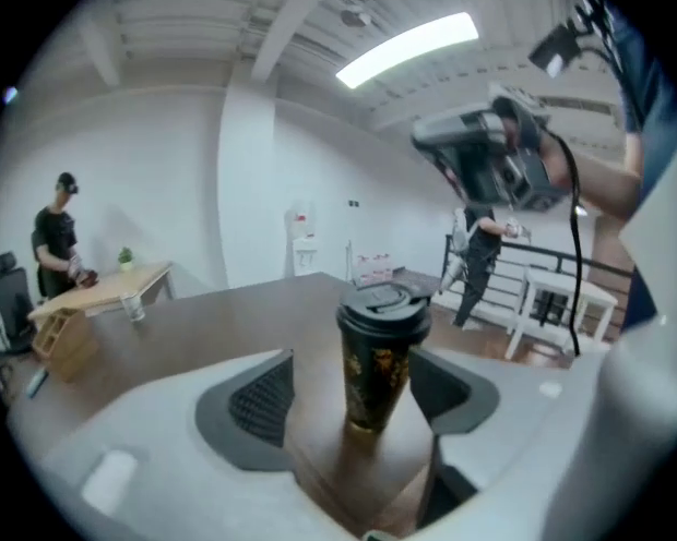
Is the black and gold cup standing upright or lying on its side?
standing upright

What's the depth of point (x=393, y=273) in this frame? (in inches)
133.5

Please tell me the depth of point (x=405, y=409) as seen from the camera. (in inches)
7.9

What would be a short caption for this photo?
Gripper at a dark lidded cup

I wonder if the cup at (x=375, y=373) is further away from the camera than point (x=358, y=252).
nope

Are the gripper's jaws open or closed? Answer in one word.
Open

